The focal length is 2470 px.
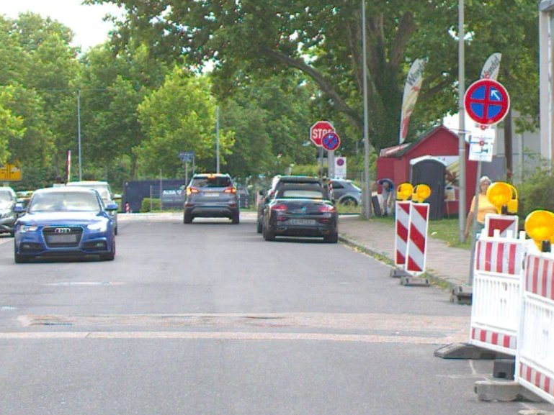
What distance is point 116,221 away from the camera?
1819 inches

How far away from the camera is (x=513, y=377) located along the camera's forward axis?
19554 mm

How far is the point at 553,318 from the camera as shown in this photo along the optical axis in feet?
55.4

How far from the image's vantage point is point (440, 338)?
2494cm

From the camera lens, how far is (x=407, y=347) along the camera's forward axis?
23110 mm

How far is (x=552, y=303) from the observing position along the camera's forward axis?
17.2 metres
